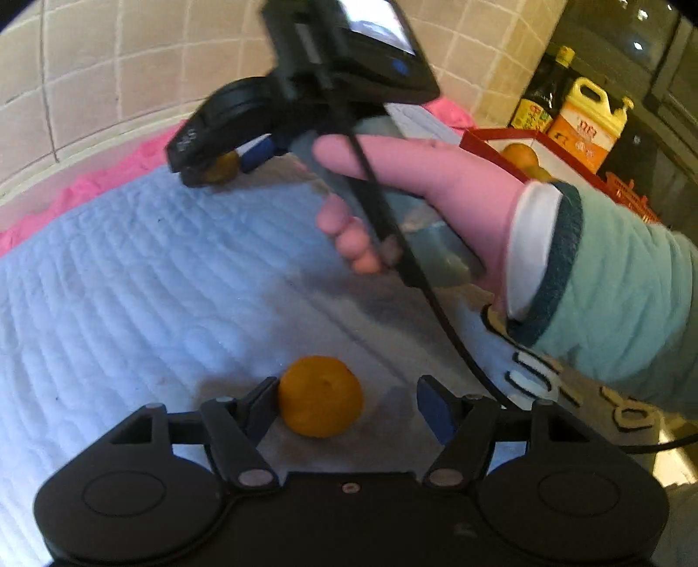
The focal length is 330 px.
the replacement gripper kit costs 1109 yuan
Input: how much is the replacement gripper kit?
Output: the replacement gripper kit costs 1109 yuan.
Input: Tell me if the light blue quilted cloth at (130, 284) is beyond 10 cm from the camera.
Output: Yes.
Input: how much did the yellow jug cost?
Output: can't tell from the photo
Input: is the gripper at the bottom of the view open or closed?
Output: it's open
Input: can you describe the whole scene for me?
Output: a gripper reaches over a light blue quilted cloth with a round orange fruit between its jaws, while a hand in a pale green sleeve holds another black handheld device above it. behind that is a tiled wall with some pink fabric along its base. at the upper right there's a red box with more orange fruit, next to a yellow jug and a dark bottle.
